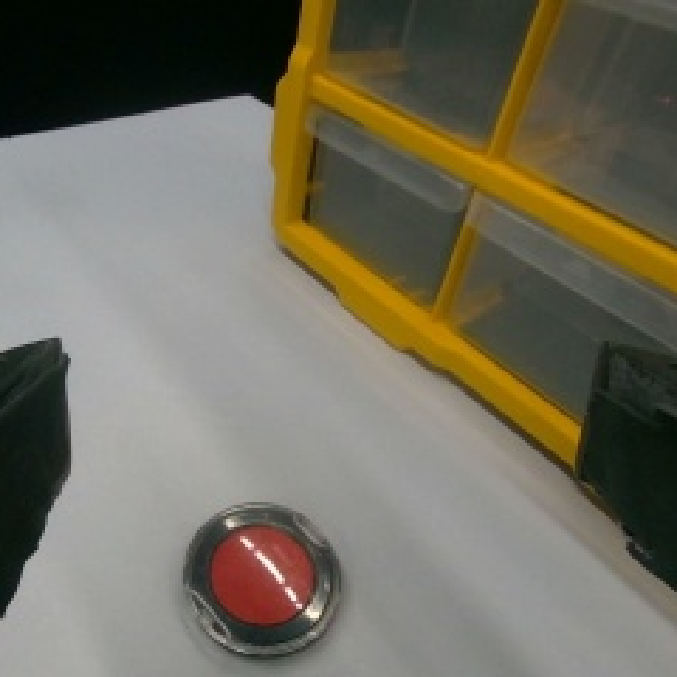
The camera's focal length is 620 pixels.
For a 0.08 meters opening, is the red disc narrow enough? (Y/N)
Y
